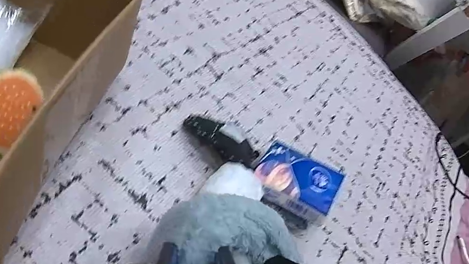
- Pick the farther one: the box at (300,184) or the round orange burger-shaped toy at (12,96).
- The box, by depth.
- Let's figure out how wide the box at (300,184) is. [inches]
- Something like 2.7 inches.
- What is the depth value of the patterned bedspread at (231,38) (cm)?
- Its depth is about 38.9 centimetres.
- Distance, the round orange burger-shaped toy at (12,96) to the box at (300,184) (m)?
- ~0.222 metres
